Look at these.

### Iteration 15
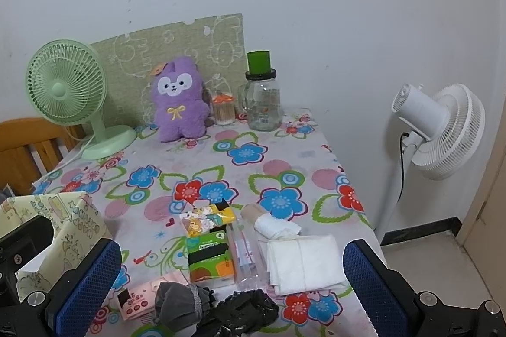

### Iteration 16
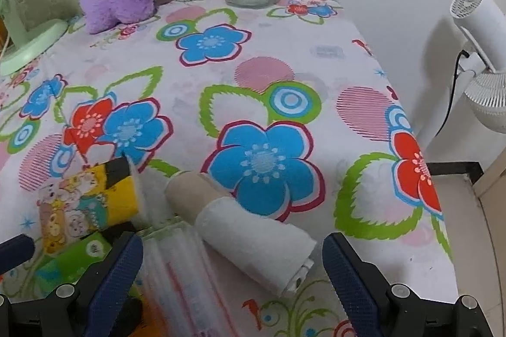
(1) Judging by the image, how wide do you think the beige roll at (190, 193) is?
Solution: 0.029 m
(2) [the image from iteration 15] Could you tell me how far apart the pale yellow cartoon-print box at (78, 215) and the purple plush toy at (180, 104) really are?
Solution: 0.392 m
